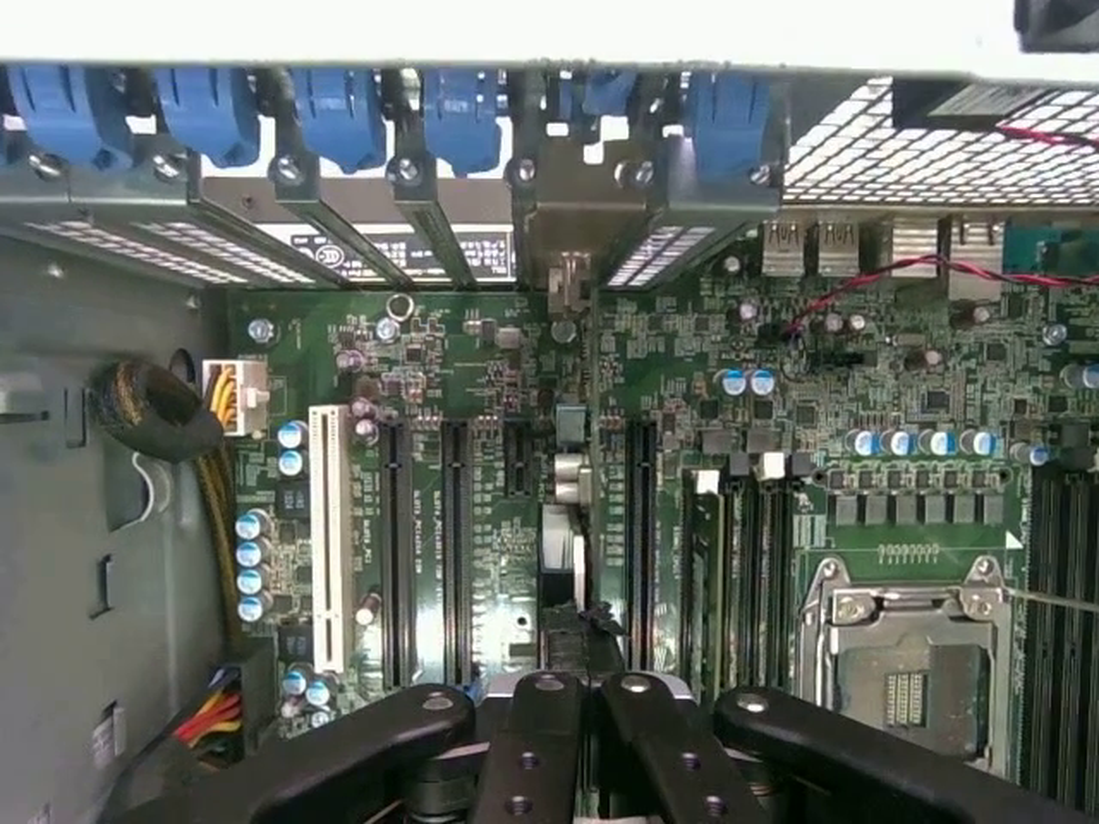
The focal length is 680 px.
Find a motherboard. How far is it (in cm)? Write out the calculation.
Position in the image: (799, 496)
Endpoints: (238, 468), (1059, 515)
Size in pixels = sqrt((1059 - 238)^2 + (515 - 468)^2) = 822 px
Physical size: about 28.1 cm
Depth = focal length * physical size / size in pixels = 680 * 28.1 / 822 = 23.2 cm
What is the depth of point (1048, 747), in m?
0.238
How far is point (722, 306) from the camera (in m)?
0.227
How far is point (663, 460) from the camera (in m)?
0.228
